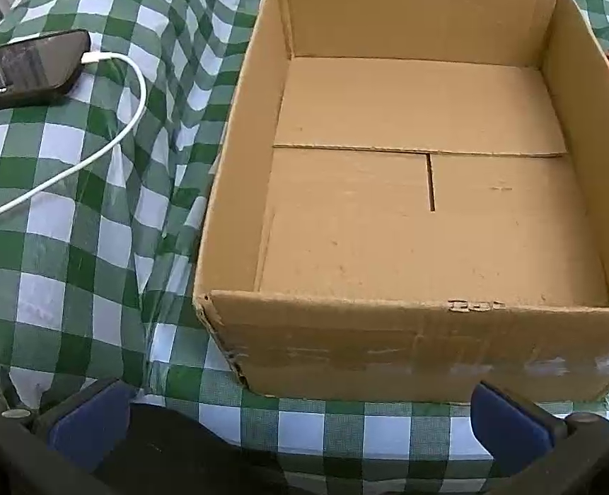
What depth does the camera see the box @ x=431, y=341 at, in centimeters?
26.9
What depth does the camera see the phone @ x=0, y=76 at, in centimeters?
33.4
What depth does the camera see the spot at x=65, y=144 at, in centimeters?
32.7
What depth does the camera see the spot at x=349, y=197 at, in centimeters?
40.7
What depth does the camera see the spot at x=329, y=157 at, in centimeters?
43.2
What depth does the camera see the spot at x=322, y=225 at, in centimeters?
39.4
